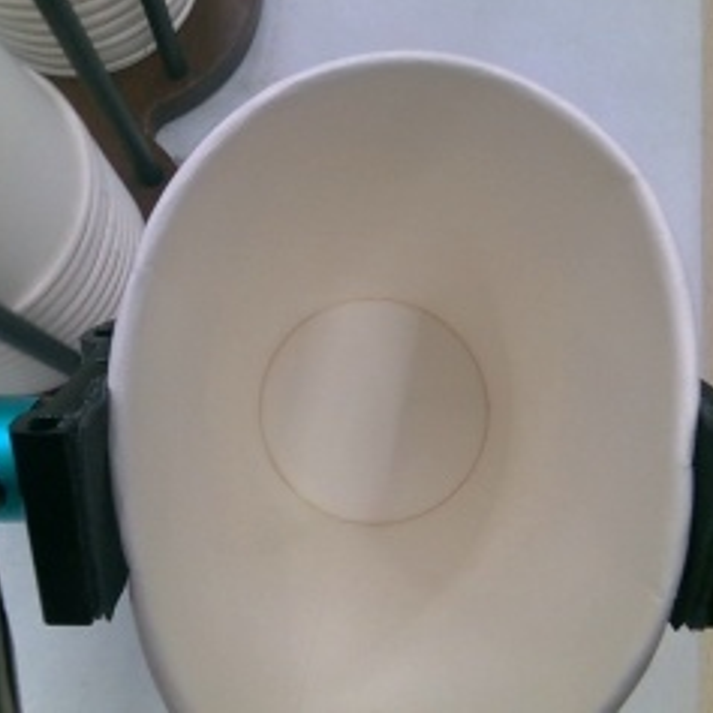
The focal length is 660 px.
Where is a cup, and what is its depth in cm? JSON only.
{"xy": [395, 428], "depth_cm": 14.6}
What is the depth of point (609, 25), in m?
0.217
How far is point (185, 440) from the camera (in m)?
0.092
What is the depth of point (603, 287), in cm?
8.8
